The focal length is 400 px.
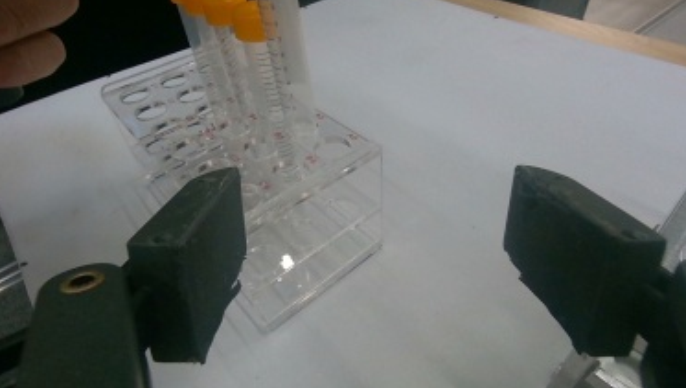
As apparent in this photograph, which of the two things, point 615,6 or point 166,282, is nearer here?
point 166,282

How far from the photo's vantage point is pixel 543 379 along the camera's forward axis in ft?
0.556

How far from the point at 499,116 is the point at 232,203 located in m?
0.268

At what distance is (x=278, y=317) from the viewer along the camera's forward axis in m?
0.197

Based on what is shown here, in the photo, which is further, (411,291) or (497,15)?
(497,15)

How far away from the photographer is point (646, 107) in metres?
0.307

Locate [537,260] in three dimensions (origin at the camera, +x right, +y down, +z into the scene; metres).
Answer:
(0.044, 0.015, 0.088)

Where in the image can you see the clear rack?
(326,225)

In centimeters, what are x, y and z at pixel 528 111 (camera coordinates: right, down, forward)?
(14.7, -6.6, 31.5)

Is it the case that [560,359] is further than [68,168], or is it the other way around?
[68,168]

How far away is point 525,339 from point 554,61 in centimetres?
28.9

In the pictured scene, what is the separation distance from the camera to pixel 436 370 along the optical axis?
0.176 meters

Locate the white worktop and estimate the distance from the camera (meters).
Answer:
[471, 114], 0.316 meters

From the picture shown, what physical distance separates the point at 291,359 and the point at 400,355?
5.0cm

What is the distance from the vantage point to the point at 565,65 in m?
0.363

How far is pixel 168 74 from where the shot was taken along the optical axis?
0.816 ft

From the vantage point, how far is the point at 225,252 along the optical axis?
90mm

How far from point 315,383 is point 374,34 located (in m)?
0.370

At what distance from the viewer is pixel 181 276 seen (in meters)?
0.071
